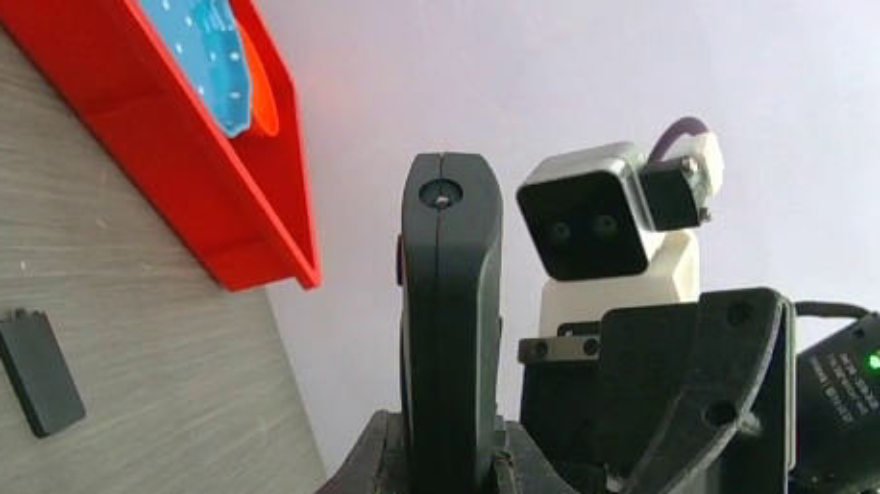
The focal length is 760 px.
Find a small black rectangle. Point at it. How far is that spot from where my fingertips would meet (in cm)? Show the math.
Where the fingertips would meet: at (450, 435), depth ≈ 14.9 cm
Small black rectangle: at (27, 346), depth ≈ 34.8 cm
Forward = object depth − fingertip depth = 34.8 − 14.9 = 19.9 cm
Right of the fingertips ≈ -20.1 cm
Down from the fingertips ≈ -1.6 cm
Distance = √(forward² + right² + down²) = √(19.9² + (-20.1)² + (-1.6)²) = 28.3 cm
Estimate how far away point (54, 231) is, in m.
0.408
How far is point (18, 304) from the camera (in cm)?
35.8
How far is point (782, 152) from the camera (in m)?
0.762
